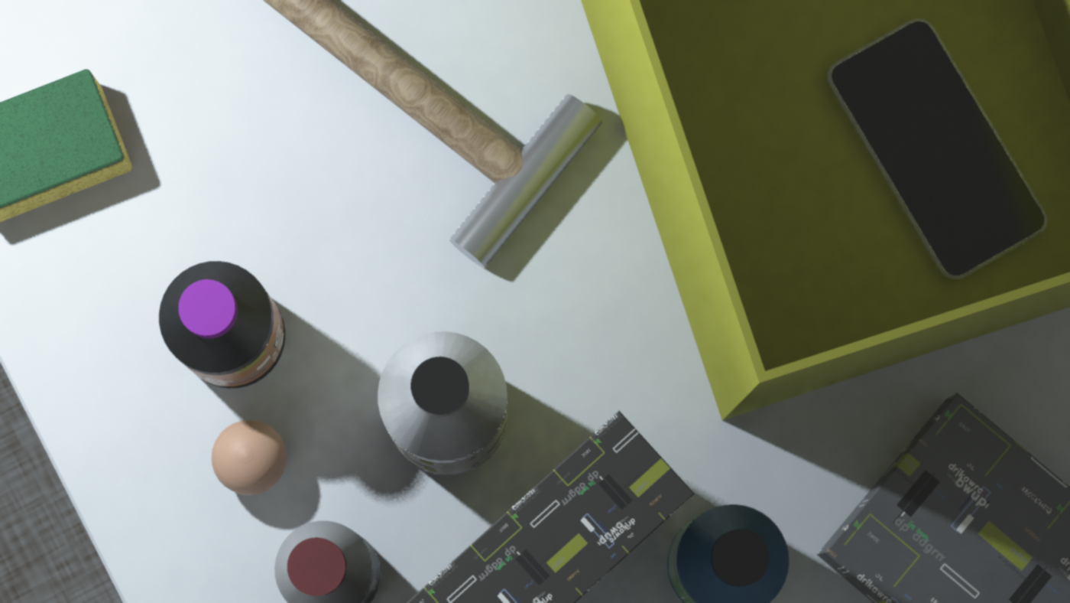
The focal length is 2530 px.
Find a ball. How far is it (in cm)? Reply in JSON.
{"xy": [248, 457], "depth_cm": 142.4}
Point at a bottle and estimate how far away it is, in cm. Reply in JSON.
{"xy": [444, 402], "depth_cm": 129.1}
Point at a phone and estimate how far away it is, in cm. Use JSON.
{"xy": [936, 149], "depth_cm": 148.4}
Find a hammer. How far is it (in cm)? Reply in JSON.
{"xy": [455, 125], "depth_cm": 146.8}
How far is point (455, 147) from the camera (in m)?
1.473
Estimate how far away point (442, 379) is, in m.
1.292
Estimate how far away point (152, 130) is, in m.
1.492
